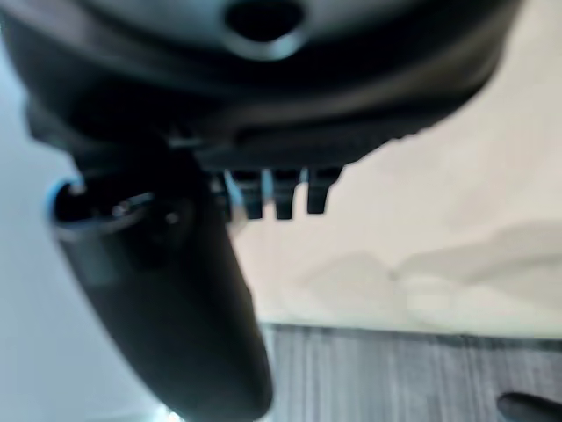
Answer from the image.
sensor-to-pixel <443, 82> distance	5.3 cm
depth of pixel <219, 350>	8.1 cm
pixel <171, 64> to pixel <50, 209> dist	4.5 cm
